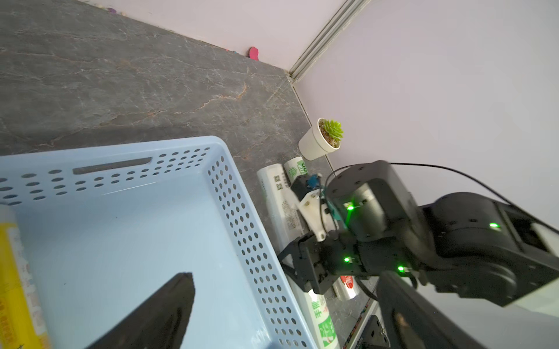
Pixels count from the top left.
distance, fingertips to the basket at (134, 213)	24.8 cm.
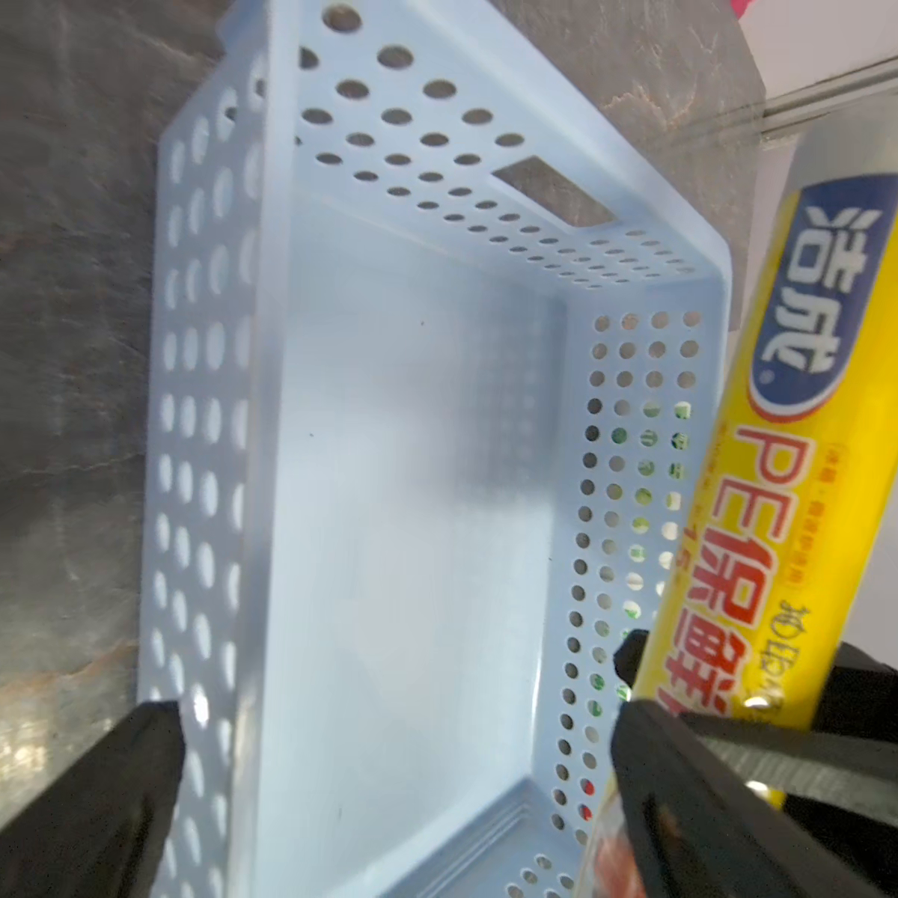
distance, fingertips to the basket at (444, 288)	17.1 cm.
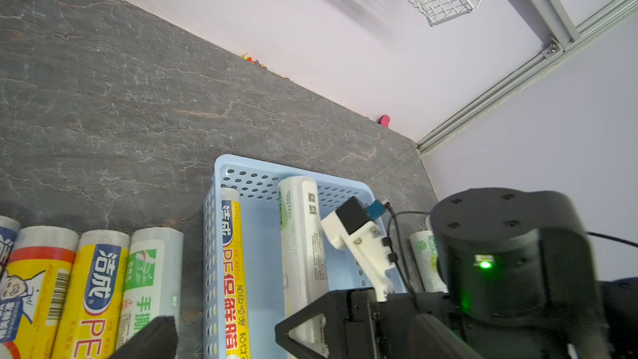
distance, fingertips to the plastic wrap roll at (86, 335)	18.7 cm.
